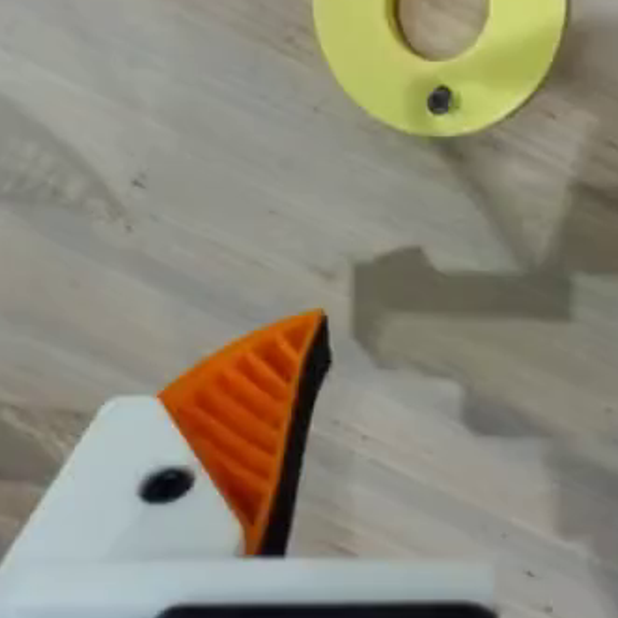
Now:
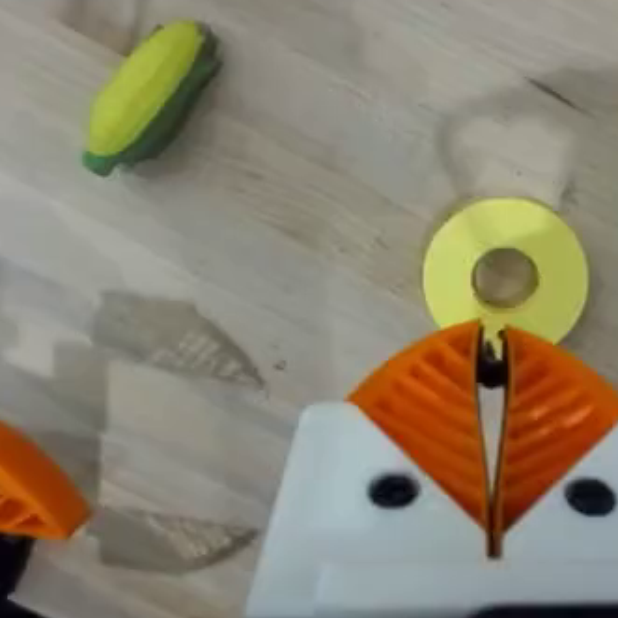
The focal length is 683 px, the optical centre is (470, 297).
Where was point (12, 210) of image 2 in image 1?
out of view
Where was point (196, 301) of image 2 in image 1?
[14, 92]
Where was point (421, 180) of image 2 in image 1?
out of view
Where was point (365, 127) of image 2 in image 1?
out of view
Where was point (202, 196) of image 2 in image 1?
out of view
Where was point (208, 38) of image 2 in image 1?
out of view
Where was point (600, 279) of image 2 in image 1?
[586, 0]
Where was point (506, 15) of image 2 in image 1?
out of view
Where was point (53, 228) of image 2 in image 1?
out of view
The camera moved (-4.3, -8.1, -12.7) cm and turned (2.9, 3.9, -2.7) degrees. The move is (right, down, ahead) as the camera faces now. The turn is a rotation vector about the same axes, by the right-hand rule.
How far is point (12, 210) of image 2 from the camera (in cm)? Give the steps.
In image 1: out of view, so can't triangulate
Estimated depth ≈ 39.0 cm
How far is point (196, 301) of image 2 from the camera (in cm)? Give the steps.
In image 1: (14, 92)
Lens distortion: small
Without the rotation = (14, 92) rotated by (-2.9, -3.9, 2.7) degrees = (-39, 97)
Shift in x = -39 - 196 = -235 px
Pixels from centre = -39 - 470 = -509 px
Depth = (focal length × move right - pixels from centre × move ahead) / shift = (683 × (-4.3) - (-509) × (-12.7)) / (-235) = (-2936.9 - 6464.3) / (-235) = -9401.2 / (-235) = 40.0 cm
